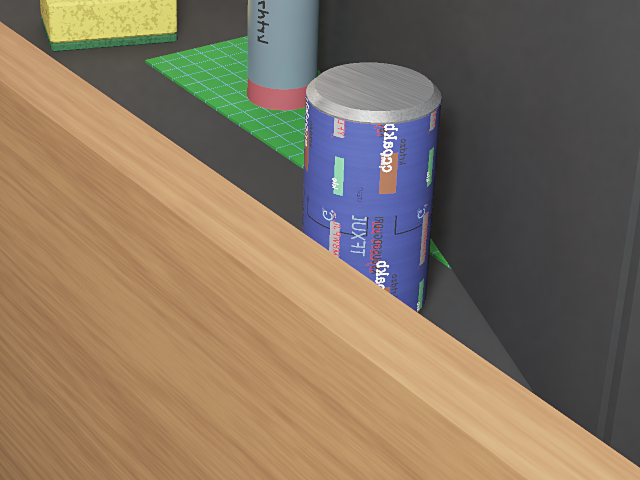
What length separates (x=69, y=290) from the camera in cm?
43.3

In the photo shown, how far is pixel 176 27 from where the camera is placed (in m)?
1.087

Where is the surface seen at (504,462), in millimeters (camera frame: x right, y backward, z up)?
(35, -286, -42)

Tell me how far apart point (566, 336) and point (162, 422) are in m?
0.313

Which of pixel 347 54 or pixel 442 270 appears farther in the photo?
pixel 347 54

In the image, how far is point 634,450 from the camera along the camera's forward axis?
2.166 feet

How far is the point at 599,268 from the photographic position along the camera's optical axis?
63.8 centimetres

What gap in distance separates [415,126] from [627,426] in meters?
0.173

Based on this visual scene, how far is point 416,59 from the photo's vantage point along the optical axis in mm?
843

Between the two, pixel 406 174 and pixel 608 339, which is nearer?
pixel 608 339

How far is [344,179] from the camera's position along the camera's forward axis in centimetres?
72.7

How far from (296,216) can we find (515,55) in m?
0.212

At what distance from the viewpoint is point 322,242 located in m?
0.752

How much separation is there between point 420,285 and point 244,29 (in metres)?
0.404

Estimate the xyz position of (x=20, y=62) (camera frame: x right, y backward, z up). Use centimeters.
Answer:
(-8.8, -44.3, 5.2)

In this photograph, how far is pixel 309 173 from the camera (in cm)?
74.5

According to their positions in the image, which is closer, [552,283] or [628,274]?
[628,274]

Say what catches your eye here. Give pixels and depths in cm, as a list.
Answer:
- can (373, 172): 72.2 cm
